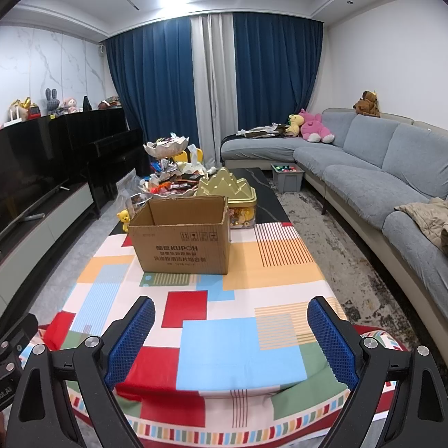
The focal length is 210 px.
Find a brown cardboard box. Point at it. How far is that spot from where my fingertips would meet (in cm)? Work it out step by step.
Where the fingertips would meet: pixel (233, 295), depth ≈ 12.9 cm
Brown cardboard box: pixel (181, 235), depth ≈ 46.2 cm
Ahead = object depth − fingertip depth = 46.2 − 12.9 = 33.3 cm
Right of the fingertips ≈ -11.2 cm
Down from the fingertips ≈ -4.0 cm
Straight-line distance = √(ahead² + right² + down²) = √(33.3² + (-11.2)² + (-4.0)²) = 35.4 cm
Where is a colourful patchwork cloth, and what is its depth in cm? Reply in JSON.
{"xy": [231, 364], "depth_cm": 32.9}
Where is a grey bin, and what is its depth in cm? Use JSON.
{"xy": [286, 181], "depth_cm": 189.1}
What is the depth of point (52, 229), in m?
1.139
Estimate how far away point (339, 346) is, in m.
0.073
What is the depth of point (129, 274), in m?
0.542
